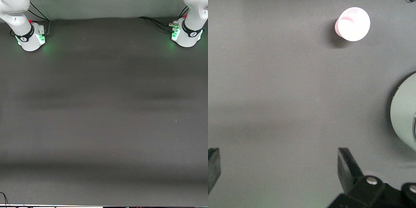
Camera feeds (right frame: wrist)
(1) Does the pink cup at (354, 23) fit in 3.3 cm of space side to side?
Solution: no
